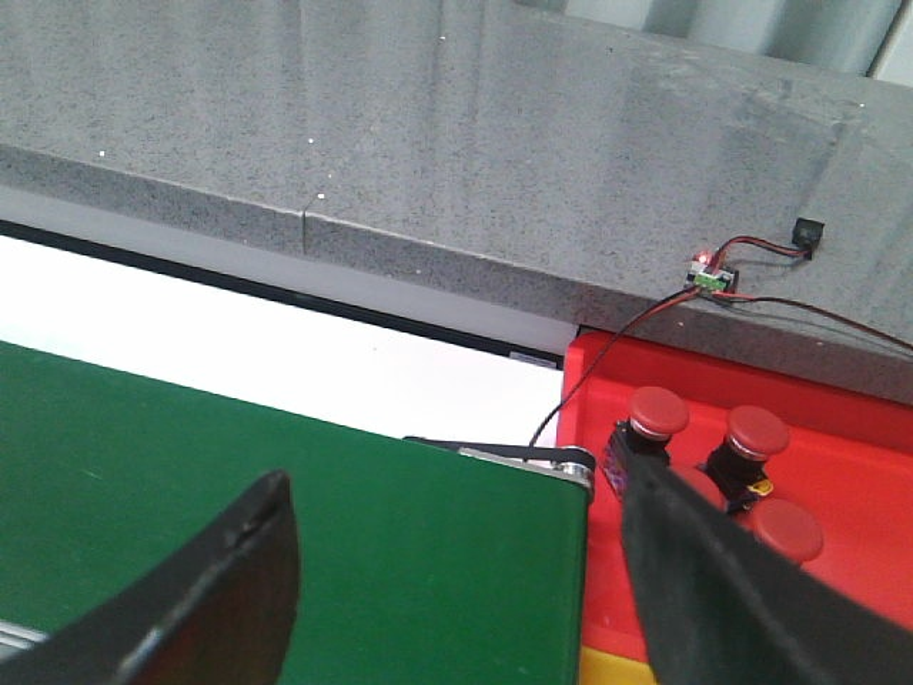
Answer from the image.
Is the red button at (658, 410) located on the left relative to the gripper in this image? nope
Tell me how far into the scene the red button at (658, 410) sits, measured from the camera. I'd estimate 43.4 cm.
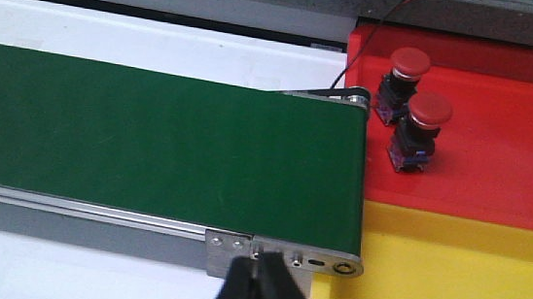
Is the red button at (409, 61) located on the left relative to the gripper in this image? nope
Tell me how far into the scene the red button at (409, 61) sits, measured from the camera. I'd estimate 45.7 cm.
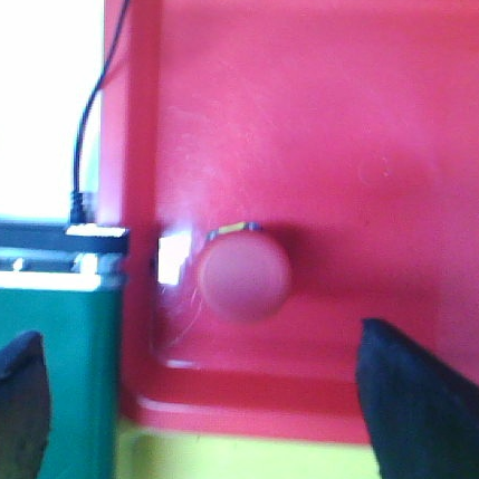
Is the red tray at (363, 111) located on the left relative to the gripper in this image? nope
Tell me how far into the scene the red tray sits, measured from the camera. I'd estimate 27.8 cm.
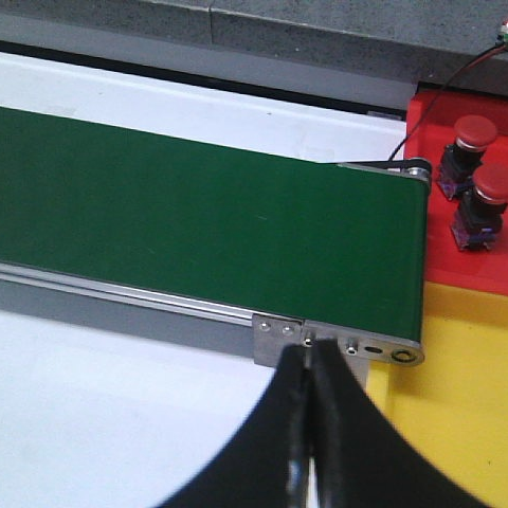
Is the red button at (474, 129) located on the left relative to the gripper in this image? nope
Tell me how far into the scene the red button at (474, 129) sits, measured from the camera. I'd estimate 45.8 cm.
